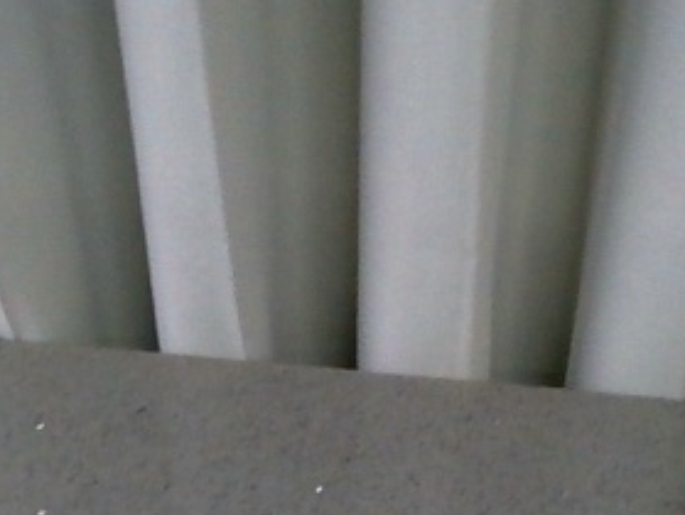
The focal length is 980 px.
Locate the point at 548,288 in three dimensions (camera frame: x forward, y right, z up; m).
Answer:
(0.589, 0.123, -0.019)

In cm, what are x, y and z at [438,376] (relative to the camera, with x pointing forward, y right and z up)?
(60.0, 5.9, -7.4)

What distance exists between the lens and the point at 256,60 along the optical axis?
515mm

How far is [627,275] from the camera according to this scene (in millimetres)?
546

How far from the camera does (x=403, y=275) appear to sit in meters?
0.57

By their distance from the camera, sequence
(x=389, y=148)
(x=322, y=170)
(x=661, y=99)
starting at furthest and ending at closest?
(x=322, y=170), (x=389, y=148), (x=661, y=99)

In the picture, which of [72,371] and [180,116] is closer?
[180,116]

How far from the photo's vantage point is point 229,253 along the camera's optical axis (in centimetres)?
55.9

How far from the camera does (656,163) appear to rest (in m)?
0.51

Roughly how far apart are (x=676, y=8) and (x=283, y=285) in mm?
265

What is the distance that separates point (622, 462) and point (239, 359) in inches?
9.34

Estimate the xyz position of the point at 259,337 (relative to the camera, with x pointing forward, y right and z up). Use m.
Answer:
(0.605, -0.052, -0.050)

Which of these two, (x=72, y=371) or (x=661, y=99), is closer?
(x=661, y=99)

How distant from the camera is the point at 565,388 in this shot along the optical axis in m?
0.60

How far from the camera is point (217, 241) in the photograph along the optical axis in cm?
55.7

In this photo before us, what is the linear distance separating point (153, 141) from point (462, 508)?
25.4 centimetres

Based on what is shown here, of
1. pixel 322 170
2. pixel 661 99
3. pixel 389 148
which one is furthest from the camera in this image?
pixel 322 170

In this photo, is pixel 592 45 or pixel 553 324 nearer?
pixel 592 45

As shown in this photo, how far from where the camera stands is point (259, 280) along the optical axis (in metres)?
0.58

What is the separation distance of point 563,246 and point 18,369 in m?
0.34

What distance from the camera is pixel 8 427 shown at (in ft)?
1.79

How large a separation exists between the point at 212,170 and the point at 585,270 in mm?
219

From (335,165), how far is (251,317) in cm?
10.5
